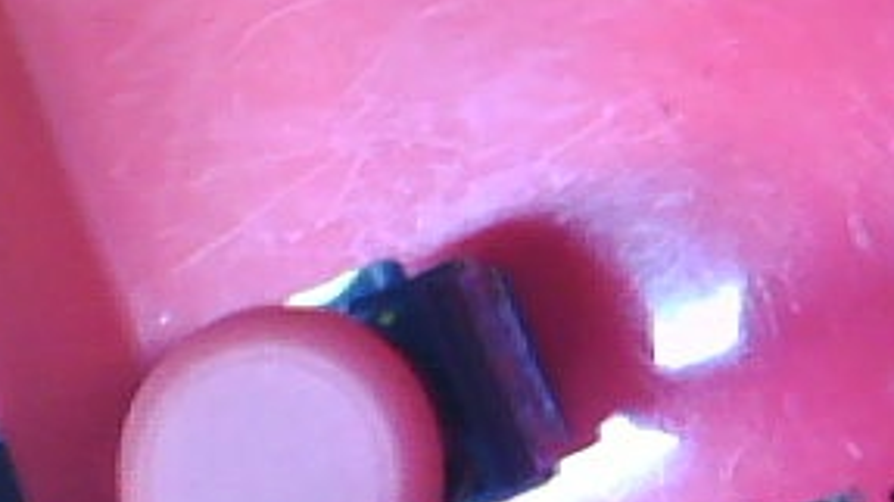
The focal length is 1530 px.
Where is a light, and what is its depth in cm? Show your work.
Position in the image: (696, 328)
Edges: (653, 342), (743, 315)
Span in pixels = sqrt((743 - 653)^2 + (342 - 315)^2) = 94 px
Physical span: about 1.5 cm
Depth = focal length * physical span / span in pixels = 1530 * 1.5 / 94 = 24.4 cm
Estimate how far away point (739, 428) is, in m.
0.246
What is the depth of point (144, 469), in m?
0.180
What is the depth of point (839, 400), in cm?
24.4
